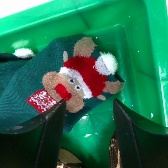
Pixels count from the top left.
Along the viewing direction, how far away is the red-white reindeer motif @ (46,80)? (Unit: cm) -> 13.7
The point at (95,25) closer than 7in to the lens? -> Yes
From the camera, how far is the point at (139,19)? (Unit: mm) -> 98
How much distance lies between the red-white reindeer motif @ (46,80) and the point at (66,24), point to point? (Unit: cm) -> 5.8
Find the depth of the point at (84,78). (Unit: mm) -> 137
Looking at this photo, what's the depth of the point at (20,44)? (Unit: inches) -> 5.1
